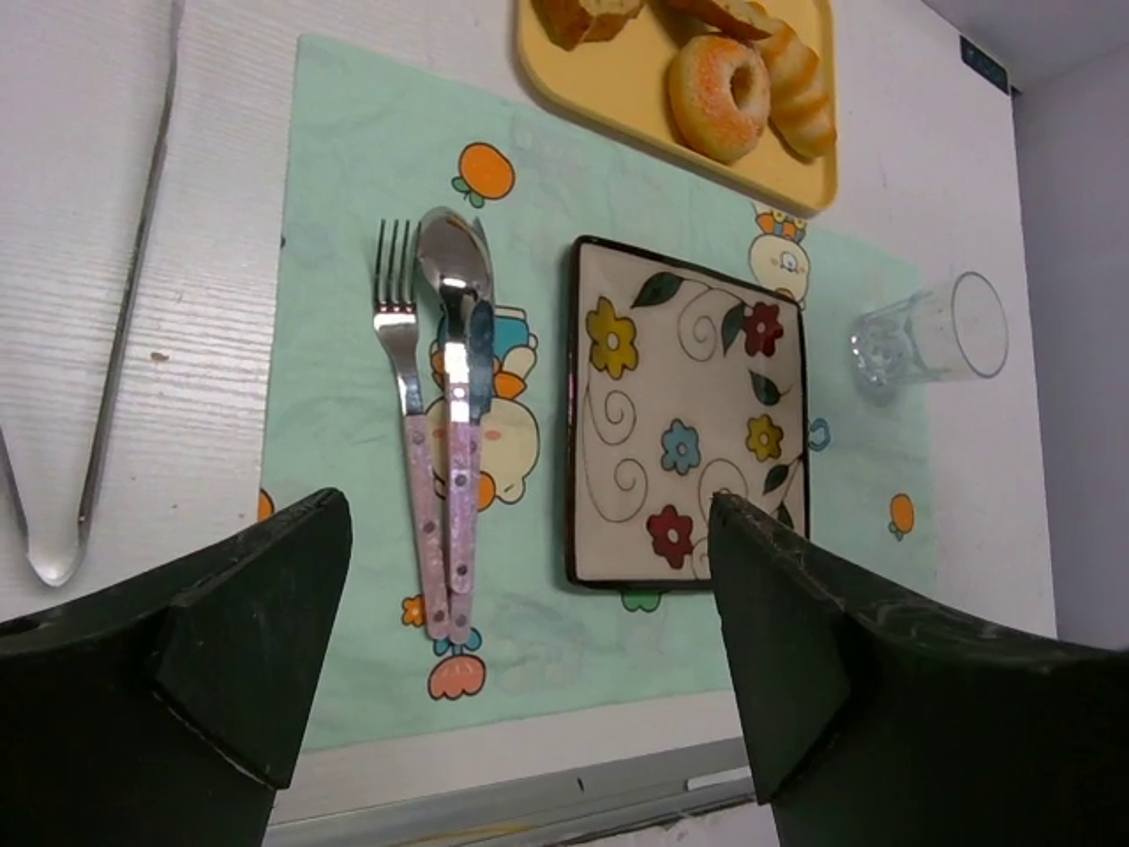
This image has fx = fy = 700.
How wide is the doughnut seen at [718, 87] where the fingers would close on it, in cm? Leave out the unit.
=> 7.8
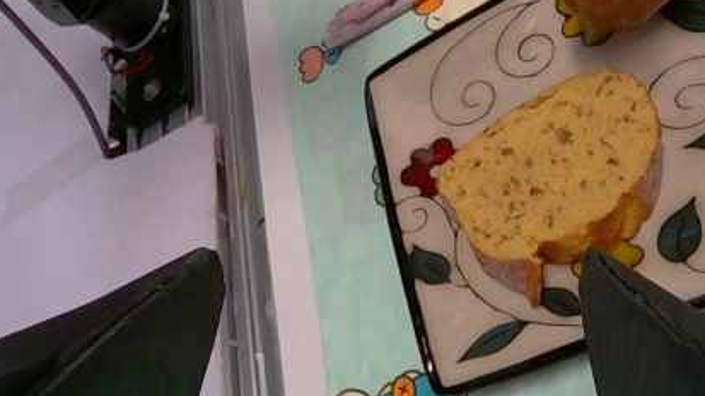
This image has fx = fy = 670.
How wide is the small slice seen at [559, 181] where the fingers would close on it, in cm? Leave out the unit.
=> 10.7
